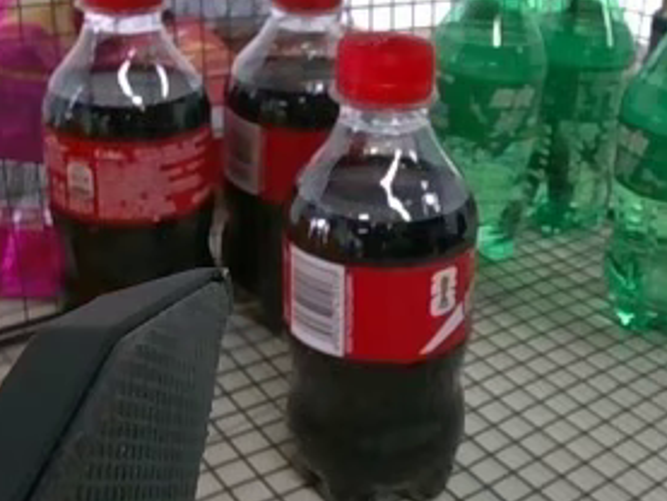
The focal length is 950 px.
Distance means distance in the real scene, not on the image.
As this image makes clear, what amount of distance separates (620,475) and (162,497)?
0.924 ft

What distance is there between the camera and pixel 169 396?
0.290 feet

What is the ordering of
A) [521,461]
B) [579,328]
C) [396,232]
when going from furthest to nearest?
1. [579,328]
2. [521,461]
3. [396,232]

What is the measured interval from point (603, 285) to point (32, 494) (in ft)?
1.380

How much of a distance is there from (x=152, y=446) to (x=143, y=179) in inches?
10.60

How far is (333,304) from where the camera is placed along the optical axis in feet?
0.934

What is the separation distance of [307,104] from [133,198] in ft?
0.238

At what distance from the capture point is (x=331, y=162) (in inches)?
11.25

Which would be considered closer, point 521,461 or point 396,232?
point 396,232

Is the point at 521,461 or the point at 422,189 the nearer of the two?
the point at 422,189

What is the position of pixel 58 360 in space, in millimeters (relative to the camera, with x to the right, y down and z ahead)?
(-21, 9, 79)

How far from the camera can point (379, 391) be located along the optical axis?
0.960 feet

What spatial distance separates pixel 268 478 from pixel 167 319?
10.12 inches

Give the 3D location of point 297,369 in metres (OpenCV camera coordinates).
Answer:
(-0.011, 0.038, 0.307)

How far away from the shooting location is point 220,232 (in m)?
0.414

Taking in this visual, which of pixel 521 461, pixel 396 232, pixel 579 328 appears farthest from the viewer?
pixel 579 328

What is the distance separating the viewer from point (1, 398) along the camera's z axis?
0.248 ft

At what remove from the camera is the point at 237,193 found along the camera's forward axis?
1.266ft

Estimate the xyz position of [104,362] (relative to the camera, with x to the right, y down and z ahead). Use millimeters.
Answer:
(-18, 9, 78)

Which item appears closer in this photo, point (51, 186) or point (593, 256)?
point (51, 186)

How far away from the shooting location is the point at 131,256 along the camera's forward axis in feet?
1.173

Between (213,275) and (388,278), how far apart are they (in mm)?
175

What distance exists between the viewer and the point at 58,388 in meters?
0.075
